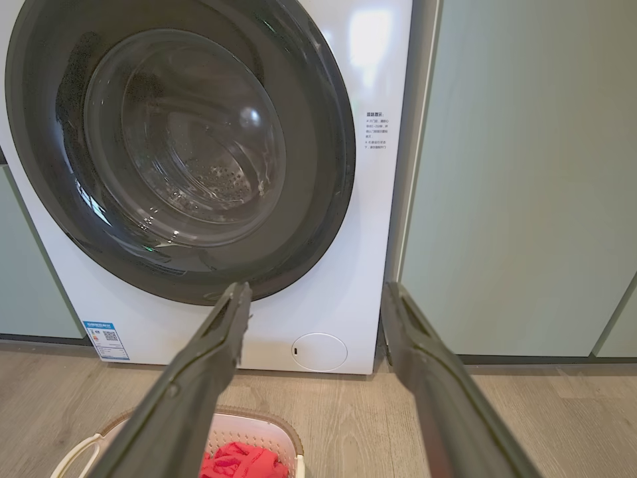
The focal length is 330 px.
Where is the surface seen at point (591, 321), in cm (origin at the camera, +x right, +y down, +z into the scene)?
(52.2, 15.9, 62.2)

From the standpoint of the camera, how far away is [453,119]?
0.458 meters

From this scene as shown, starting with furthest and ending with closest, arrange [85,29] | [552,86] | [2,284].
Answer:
[2,284], [552,86], [85,29]

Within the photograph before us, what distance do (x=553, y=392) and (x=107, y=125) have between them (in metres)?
0.964

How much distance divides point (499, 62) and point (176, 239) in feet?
1.785

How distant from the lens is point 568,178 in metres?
0.496

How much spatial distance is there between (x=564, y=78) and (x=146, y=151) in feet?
1.992

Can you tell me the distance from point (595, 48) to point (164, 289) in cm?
72.1

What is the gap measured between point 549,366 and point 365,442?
0.467m

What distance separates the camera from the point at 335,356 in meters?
0.661

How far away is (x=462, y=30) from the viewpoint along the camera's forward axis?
0.407 metres

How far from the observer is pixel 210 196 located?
0.527 meters

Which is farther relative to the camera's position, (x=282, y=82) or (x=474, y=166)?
(x=474, y=166)

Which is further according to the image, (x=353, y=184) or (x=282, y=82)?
(x=353, y=184)

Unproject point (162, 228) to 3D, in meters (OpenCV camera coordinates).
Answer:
(-0.264, -0.019, 0.546)

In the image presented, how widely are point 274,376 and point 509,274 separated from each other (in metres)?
0.508

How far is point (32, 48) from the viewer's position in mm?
384

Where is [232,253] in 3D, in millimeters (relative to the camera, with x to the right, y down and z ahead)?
(-141, 23, 530)

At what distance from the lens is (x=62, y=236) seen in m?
0.550

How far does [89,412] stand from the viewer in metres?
0.630

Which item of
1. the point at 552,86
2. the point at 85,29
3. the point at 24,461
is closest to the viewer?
the point at 85,29

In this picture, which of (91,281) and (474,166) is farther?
(91,281)

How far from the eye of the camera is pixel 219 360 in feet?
0.276
